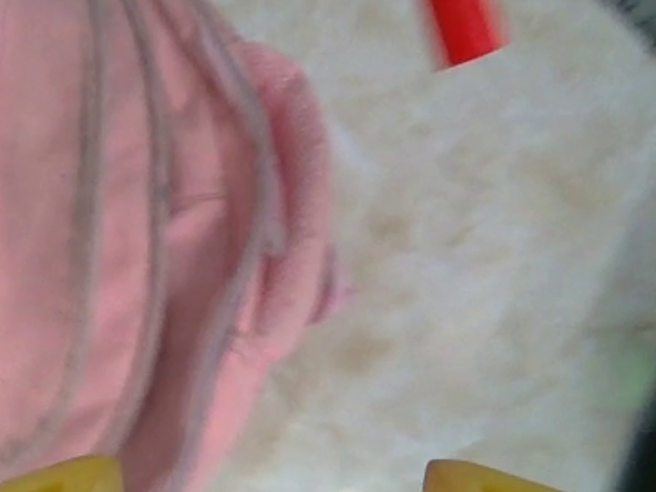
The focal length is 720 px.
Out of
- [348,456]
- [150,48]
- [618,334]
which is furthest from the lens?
[618,334]

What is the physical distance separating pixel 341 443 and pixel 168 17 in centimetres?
19.9

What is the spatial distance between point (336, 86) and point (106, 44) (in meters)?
0.17

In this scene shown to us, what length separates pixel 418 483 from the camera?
34.0cm

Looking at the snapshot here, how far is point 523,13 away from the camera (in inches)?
19.08

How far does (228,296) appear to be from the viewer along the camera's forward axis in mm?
257

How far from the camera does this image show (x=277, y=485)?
0.31 m

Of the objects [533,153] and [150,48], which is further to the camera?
[533,153]

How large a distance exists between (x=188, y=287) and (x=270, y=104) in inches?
3.50

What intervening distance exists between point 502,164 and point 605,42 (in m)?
0.15

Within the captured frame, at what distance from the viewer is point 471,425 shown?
36.3 centimetres

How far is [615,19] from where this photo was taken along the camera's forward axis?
528 millimetres

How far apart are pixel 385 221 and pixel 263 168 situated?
118mm

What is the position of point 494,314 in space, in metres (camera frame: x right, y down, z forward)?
(0.088, 0.036, 0.392)

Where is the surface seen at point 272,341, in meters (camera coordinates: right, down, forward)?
(-0.021, 0.036, 0.269)

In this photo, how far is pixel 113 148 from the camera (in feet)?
0.78

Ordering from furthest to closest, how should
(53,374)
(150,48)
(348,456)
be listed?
(348,456), (150,48), (53,374)

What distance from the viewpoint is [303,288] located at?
0.28 meters

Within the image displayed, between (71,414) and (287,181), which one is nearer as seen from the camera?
(71,414)

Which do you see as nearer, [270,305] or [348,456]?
[270,305]

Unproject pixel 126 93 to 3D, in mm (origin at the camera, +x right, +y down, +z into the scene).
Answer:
(-71, -54, 247)

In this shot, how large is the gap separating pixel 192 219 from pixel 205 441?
7.7cm

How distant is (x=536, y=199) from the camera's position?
43.4cm
